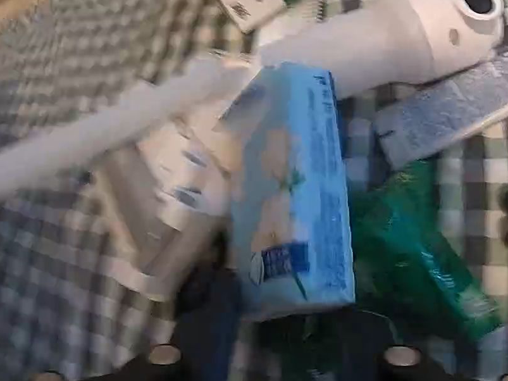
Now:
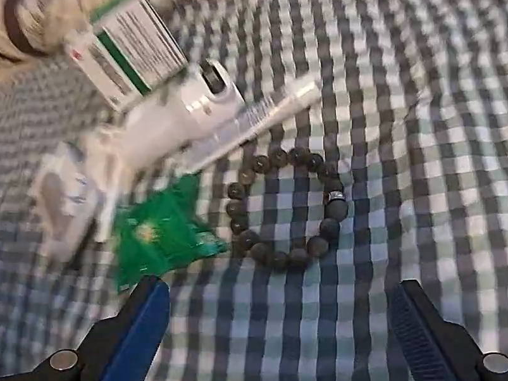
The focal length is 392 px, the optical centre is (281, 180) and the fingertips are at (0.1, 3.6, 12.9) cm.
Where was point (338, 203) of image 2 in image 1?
out of view
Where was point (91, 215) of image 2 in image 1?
[216, 225]
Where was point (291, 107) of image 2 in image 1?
out of view
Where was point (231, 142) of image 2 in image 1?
[499, 105]
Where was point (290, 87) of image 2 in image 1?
out of view
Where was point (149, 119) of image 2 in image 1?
[319, 37]
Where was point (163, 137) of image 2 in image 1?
[349, 69]
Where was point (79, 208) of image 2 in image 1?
[195, 215]
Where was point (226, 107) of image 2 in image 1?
[480, 38]
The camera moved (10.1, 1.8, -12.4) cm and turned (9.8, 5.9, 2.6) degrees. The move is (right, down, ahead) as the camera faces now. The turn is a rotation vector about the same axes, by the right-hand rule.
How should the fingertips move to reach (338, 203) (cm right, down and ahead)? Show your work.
In image 1: out of view, so can't triangulate
Depth by eye ≈ 22.6 cm
Right of the camera = (x - centre x) * depth / focal length = (338 - 281) * 22.6 / 392 = 3.3 cm
Down from the camera = (y - centre y) * depth / focal length = (203 - 180) * 22.6 / 392 = 1.3 cm
From the fingertips = (right, down, depth) - fingertips = (3.3, 1.3, 22.6) - (0.1, 3.6, 12.9) = (3.2, -2.3, 9.7) cm
Between the fingers? no
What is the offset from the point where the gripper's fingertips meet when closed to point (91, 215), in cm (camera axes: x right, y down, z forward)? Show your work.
In image 1: (216, 225)
Lens distortion: large, but it mostly cancels out here
Without the rotation = (216, 225) rotated by (-9.8, -5.9, -2.6) degrees = (174, 301)
Shift in y = 301 - 215 = 86 px
Pixels from centre = 301 - 180 = 121 px
Depth = (focal length * move down - pixels from centre * move ahead) / shift = (392 * 1.8 - 121 * (-12.4)) / 86 = (705.6 - (-1500.4)) / 86 = 2206 / 86 = 25.7 cm
Right of the camera ≈ -13.6 cm
Down from the camera ≈ 2.5 cm
From the fingertips = (right, down, depth) - fingertips = (-13.6, 2.5, 25.7) - (0.1, 3.6, 12.9) = (-13.7, -1.1, 12.8) cm
Between the fingers? no
